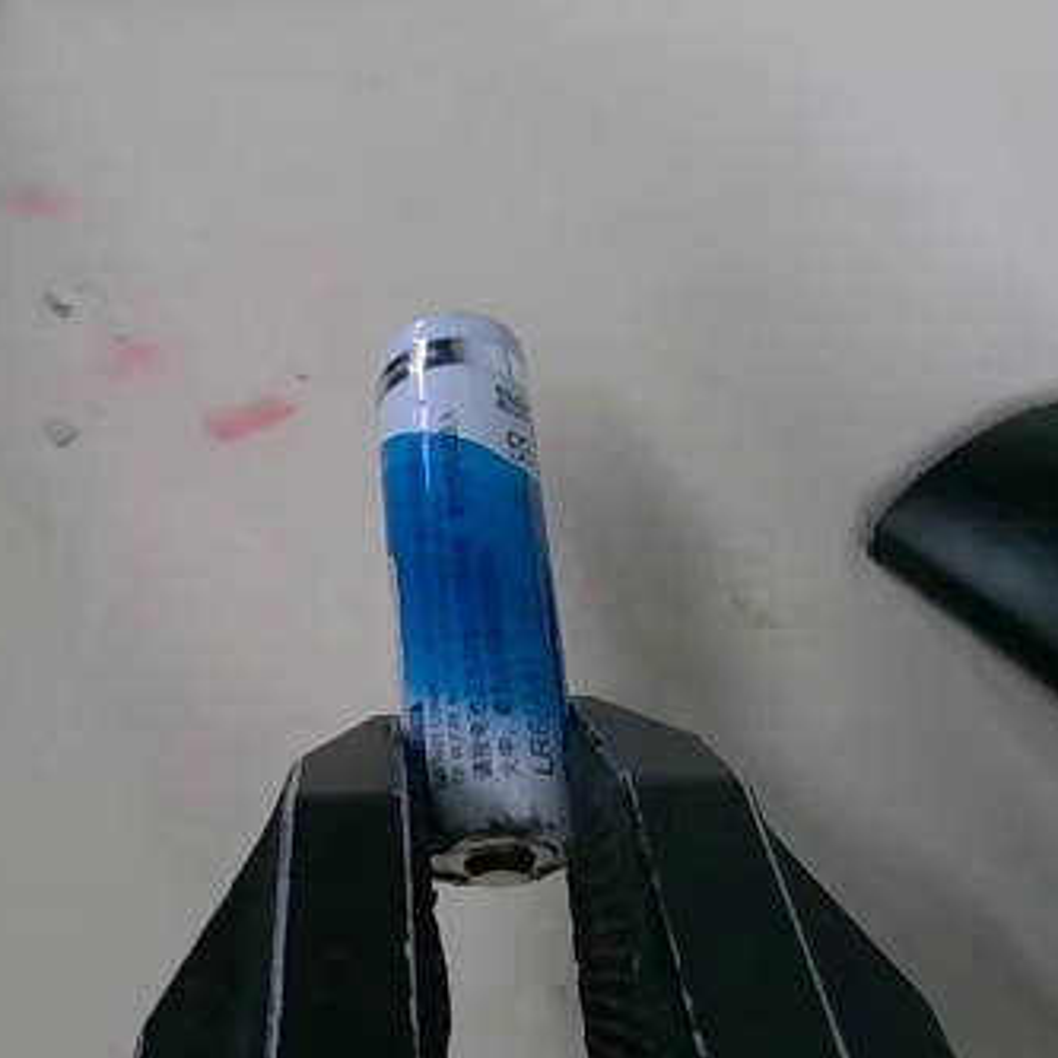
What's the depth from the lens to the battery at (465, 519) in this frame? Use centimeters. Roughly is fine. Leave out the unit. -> 10
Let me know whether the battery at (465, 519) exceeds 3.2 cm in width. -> no
